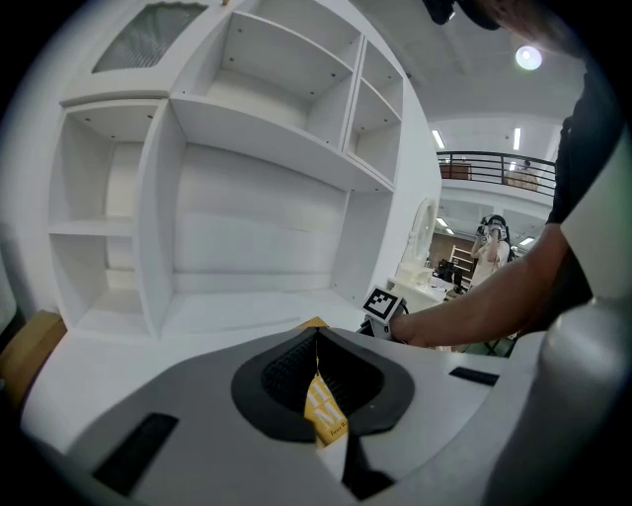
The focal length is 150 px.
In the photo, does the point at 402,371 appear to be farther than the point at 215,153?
No

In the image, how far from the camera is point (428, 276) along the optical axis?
1411 mm

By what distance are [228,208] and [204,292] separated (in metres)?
0.314

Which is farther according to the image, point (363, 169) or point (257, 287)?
point (257, 287)

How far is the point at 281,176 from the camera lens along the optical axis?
52.1cm

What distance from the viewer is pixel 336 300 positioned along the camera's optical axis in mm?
666

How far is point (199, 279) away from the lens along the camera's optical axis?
17.58 inches

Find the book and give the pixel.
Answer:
(323, 413)

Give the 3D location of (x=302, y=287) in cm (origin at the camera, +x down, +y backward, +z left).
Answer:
(15.8, -69.5, 6.3)

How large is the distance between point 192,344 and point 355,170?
2.138 feet

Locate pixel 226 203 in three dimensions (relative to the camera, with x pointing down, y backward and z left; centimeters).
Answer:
(-17.2, -44.7, 30.3)

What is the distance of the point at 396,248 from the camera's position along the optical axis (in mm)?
1174

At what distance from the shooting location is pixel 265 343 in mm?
75

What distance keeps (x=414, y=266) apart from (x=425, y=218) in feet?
1.841

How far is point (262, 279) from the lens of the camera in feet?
1.897

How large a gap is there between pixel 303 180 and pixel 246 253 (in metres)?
0.369

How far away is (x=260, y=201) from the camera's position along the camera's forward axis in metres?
0.508

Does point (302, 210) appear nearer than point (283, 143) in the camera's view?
No
